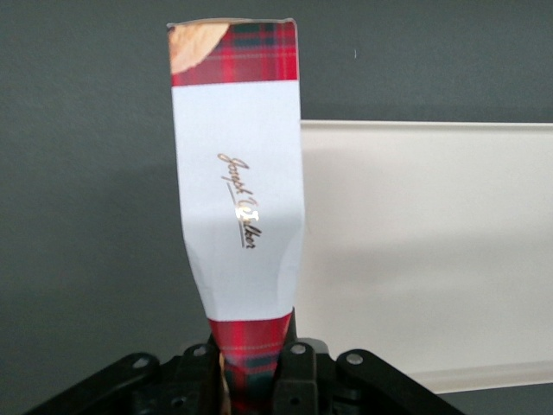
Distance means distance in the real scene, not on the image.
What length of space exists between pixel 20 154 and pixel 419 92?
13.95 inches

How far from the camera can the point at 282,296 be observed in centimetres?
10.5

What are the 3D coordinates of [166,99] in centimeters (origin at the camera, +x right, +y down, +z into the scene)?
(-9.6, -9.5, 28.4)

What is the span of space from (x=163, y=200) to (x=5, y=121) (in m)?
0.140

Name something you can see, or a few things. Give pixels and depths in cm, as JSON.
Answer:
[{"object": "red cookie box", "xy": [240, 217], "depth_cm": 10.2}, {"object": "tray", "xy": [431, 259], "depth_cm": 32.9}]

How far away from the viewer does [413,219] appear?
0.323m

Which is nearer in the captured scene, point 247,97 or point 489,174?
point 247,97

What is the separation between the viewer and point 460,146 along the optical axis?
323 millimetres

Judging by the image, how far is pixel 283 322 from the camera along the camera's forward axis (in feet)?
0.350

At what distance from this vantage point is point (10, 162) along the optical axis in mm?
275

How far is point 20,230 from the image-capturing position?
0.907ft

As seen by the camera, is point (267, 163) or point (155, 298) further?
point (155, 298)

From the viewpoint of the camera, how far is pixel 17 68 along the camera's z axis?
0.887 ft

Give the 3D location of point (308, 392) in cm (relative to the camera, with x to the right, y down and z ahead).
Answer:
(0.8, 4.7, 8.7)

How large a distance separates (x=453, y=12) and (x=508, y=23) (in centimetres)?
5.8

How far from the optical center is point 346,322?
322mm

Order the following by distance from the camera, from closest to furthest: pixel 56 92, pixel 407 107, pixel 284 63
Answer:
pixel 284 63, pixel 56 92, pixel 407 107

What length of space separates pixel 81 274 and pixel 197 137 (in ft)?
0.803
